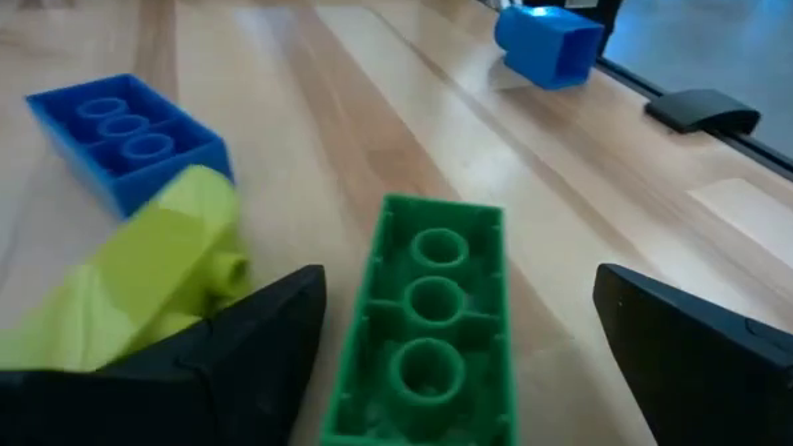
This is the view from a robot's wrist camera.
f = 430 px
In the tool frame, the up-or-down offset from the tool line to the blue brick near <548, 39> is six centimetres up.
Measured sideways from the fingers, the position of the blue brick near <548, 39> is five centimetres to the right.
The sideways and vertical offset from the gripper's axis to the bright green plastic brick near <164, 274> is six centimetres to the left and two centimetres up.
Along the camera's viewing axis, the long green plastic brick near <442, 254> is ten centimetres out.
